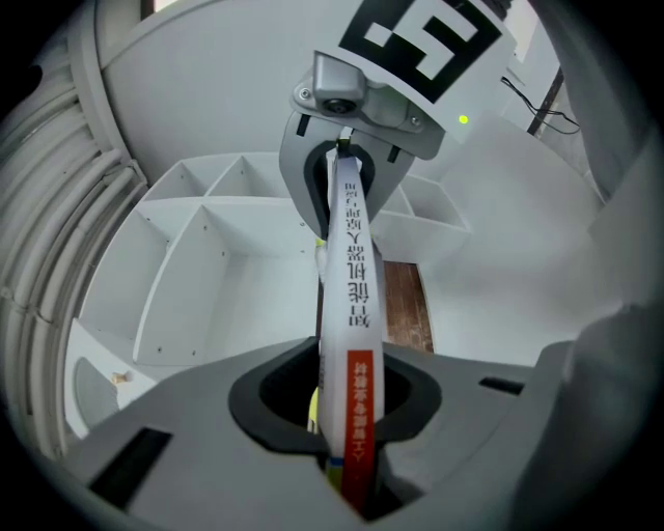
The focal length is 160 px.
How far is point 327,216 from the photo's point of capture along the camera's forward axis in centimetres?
13.9

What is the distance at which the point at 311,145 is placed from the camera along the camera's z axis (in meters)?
0.092

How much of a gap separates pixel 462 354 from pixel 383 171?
0.643m

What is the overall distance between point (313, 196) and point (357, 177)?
3.8 cm

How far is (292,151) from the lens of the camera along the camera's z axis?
0.316 ft

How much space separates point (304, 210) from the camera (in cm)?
13.4

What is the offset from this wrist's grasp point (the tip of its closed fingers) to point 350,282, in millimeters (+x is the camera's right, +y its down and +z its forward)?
(1, -45, -34)

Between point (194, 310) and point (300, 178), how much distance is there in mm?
422

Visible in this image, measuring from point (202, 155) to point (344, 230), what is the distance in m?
0.807

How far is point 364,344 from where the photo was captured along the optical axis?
61mm

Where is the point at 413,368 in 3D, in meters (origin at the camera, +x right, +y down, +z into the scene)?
(0.039, 0.050, 0.062)

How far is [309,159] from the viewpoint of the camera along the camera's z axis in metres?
0.100

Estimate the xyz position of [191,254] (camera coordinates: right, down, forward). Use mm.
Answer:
(-331, -24, 297)

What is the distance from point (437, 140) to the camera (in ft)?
0.247

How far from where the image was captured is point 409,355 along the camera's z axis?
0.073m

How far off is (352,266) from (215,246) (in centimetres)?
47.5

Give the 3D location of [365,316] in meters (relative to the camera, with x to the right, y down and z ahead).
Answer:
(0.015, 0.023, 0.067)

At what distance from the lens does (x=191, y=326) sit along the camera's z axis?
0.972ft

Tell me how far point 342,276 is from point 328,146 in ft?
0.296

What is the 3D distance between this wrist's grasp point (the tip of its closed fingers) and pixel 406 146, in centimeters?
14.1
